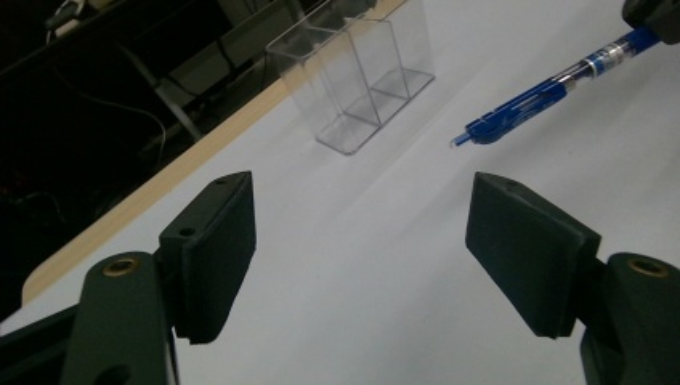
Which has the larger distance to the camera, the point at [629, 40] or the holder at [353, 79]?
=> holder at [353, 79]
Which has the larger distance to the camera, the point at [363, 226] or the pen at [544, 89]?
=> point at [363, 226]
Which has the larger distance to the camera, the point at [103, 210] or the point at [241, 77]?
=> point at [241, 77]
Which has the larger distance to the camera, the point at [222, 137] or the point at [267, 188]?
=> point at [222, 137]
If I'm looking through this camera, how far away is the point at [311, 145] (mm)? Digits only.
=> 349
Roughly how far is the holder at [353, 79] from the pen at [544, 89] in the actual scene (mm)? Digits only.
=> 148
